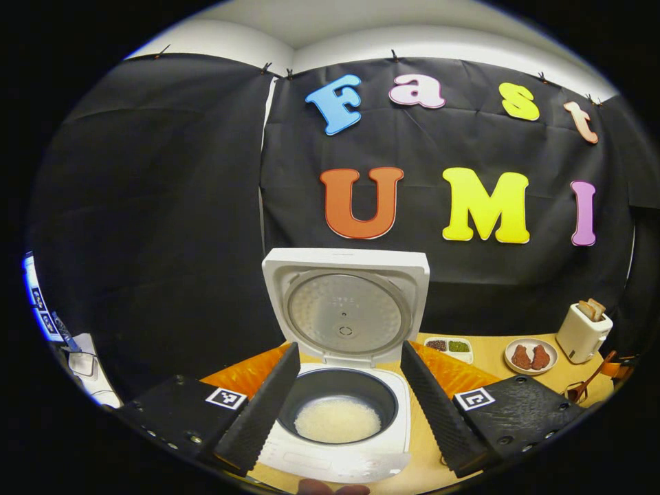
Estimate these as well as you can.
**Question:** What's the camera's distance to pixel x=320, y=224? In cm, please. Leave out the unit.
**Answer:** 81.2

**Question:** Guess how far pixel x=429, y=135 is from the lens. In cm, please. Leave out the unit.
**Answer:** 63.2

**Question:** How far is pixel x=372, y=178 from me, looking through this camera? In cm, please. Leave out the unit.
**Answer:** 72.5

